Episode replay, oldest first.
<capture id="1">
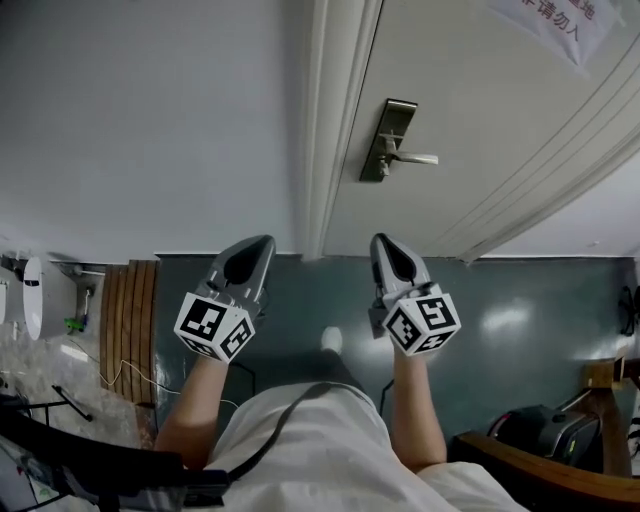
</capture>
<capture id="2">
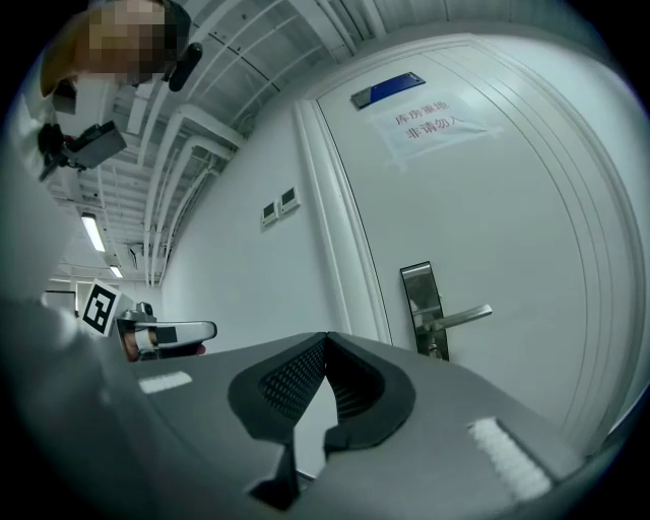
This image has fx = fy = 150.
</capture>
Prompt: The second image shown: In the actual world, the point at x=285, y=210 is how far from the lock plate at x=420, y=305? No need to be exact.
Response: Roughly 51cm.

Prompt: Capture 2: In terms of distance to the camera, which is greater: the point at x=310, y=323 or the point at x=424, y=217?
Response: The point at x=310, y=323 is deeper.

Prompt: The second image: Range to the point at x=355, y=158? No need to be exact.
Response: 42cm from the camera.

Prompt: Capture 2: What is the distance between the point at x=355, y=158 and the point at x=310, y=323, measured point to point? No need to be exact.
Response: roughly 52cm

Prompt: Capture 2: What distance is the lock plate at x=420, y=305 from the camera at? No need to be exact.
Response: Somewhere near 30cm.

